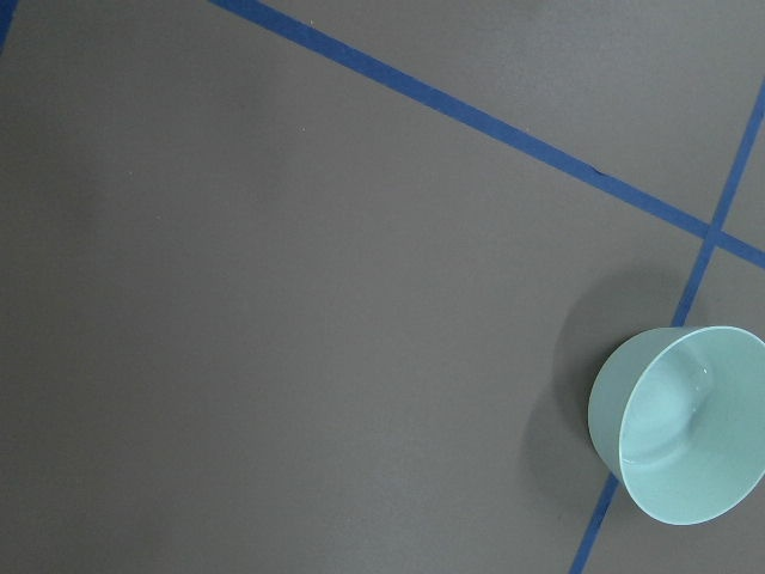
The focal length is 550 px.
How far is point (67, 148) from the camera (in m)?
0.25
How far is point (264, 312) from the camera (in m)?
0.28
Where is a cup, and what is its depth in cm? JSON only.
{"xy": [675, 413], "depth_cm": 36.0}
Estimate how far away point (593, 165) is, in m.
0.32
